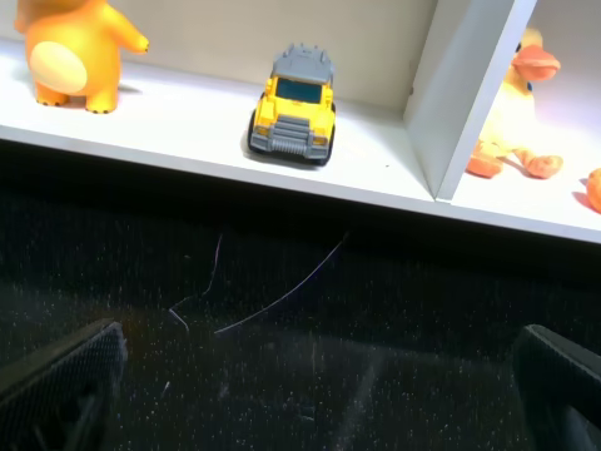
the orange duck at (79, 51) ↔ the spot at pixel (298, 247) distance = 23.6 centimeters.
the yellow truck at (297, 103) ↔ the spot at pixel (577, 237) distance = 23.0 centimeters.
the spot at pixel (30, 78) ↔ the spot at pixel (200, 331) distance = 28.8 centimeters.
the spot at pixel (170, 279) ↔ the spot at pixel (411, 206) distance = 19.4 centimeters.
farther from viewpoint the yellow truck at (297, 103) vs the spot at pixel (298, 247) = The spot at pixel (298, 247).
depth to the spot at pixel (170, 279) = 31.8 centimeters.
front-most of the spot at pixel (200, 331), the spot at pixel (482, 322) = The spot at pixel (200, 331).
